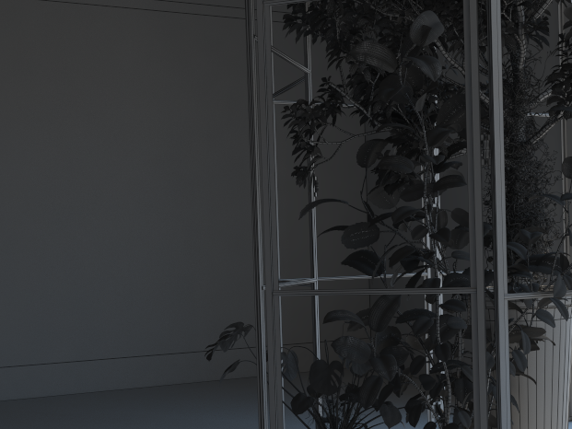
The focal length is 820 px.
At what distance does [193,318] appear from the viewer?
8411 millimetres

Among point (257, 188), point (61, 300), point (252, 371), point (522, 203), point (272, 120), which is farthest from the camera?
point (252, 371)

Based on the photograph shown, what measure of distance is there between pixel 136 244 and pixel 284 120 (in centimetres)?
205

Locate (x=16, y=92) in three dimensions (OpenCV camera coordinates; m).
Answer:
(-2.52, -1.13, 7.97)

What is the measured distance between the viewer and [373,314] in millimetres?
3009

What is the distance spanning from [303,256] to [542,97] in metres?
5.08

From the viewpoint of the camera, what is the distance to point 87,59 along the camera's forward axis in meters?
8.20

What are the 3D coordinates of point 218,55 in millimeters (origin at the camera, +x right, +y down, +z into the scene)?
(-685, -1633, 8648)

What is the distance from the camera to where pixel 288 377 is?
13.7 feet

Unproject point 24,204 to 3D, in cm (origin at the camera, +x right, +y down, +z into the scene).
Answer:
(-245, -8, 793)

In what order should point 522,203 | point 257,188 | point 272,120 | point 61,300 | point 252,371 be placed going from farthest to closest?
point 252,371, point 61,300, point 522,203, point 257,188, point 272,120

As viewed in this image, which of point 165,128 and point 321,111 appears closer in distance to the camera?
point 321,111

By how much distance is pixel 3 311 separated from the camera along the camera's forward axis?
25.6ft

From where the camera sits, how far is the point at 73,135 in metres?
8.11

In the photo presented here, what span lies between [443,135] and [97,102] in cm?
584

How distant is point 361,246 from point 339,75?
17.8ft

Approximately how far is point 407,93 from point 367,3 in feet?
2.49

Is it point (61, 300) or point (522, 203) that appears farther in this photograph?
point (61, 300)

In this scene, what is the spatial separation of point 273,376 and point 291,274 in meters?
5.71

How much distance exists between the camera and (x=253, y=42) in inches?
143

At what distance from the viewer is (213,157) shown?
28.1 feet

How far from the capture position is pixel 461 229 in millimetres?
3616

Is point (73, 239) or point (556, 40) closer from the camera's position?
point (556, 40)
